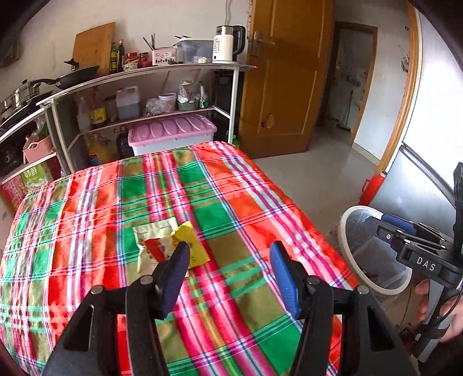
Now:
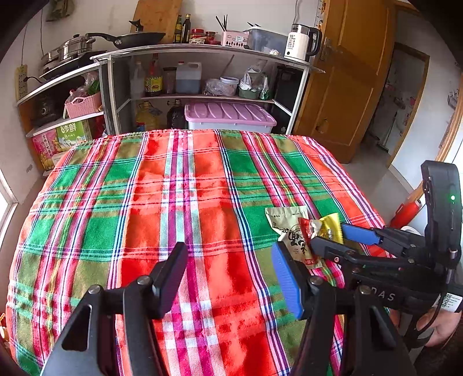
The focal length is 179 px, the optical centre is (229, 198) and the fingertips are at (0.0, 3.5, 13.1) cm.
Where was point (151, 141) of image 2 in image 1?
[74, 183]
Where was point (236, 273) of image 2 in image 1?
[109, 282]
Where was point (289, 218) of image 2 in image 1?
[157, 232]
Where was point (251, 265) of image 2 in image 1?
[122, 276]
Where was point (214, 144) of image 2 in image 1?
[114, 175]
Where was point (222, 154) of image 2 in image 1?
[117, 184]
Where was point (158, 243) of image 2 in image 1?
[68, 263]
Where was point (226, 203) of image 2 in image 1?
[110, 227]
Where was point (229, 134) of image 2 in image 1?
[131, 162]
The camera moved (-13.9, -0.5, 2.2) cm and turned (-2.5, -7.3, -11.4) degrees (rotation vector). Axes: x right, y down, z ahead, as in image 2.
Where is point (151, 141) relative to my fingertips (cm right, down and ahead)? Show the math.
In image 1: (74, 183)
Lens distortion: too large to triangulate
Estimated depth ~ 27.8 cm
Right of the camera ~ -13.4 cm
Down from the camera ~ -9.9 cm
From the fingertips = (right, down, depth) - fingertips = (-13.4, -9.9, 27.8) - (0.0, 3.5, 13.1) = (-13.4, -13.4, 14.7) cm
Is that point where the fingertips would close? no
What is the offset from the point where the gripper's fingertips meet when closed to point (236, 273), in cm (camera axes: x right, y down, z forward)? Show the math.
In image 1: (109, 282)
Lens distortion: too large to triangulate
Estimated depth ~ 15.3 cm
Right of the camera ~ 0.7 cm
Down from the camera ~ 6.8 cm
From the fingertips = (right, down, depth) - fingertips = (0.7, 6.8, 15.3) - (0.0, 3.5, 13.1) = (0.7, 3.3, 2.2) cm
Is that point where the fingertips would close? no
